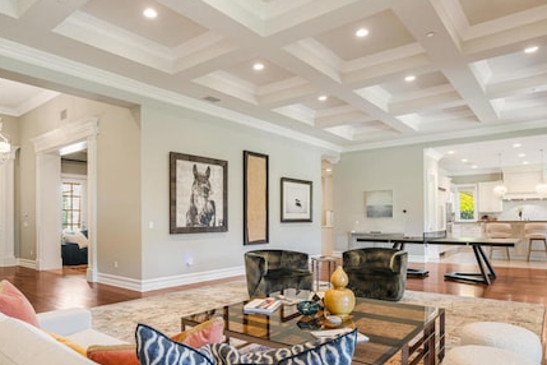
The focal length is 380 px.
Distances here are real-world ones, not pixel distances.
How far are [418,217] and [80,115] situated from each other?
7457 mm

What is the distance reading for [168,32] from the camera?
15.1 feet

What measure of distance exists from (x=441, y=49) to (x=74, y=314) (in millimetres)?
4605

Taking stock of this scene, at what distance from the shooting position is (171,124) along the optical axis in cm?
606

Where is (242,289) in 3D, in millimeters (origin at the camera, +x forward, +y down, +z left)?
(5567, 1596, 466)

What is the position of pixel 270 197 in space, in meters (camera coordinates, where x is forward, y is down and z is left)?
(7.90, 0.32, 0.07)

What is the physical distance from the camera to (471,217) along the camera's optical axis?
565 inches

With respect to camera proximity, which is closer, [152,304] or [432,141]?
[152,304]

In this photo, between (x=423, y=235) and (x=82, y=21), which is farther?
(x=423, y=235)

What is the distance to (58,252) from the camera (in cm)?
777

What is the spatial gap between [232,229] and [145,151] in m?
2.18

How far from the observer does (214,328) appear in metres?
1.13

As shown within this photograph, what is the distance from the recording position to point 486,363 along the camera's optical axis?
1.78 m

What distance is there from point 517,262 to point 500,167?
521cm

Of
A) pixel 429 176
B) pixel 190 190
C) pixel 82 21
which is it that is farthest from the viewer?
pixel 429 176

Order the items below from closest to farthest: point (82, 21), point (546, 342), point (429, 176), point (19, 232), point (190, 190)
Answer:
point (546, 342) < point (82, 21) < point (190, 190) < point (19, 232) < point (429, 176)

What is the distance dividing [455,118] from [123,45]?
6.48m

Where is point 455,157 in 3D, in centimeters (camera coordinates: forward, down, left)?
(1115, -64, -505)

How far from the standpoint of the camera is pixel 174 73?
17.0ft

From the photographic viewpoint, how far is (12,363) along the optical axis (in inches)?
34.5

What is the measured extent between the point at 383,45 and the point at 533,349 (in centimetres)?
386

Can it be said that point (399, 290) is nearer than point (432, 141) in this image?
Yes

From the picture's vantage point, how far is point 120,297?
489cm
